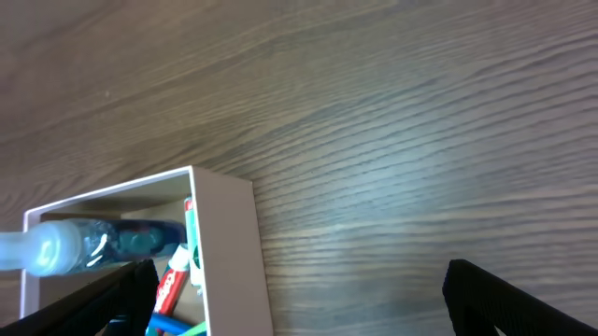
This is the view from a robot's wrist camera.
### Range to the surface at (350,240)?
roughly 285 mm

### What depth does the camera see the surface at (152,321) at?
roughly 304 mm

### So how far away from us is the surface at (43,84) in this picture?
roughly 471 mm

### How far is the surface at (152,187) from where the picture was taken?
roughly 264 mm

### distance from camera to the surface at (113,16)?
roughly 447 mm

